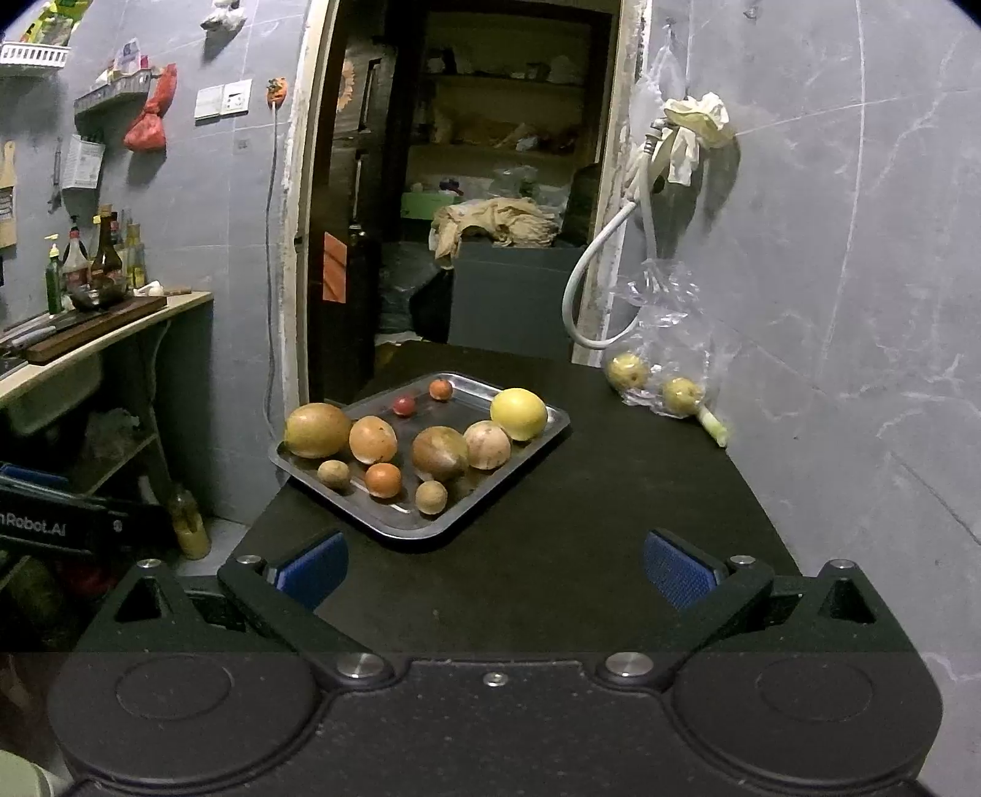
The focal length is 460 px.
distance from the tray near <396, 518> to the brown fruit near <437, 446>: 7 centimetres.
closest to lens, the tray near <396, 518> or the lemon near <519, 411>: The tray.
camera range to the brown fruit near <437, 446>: 38 centimetres.
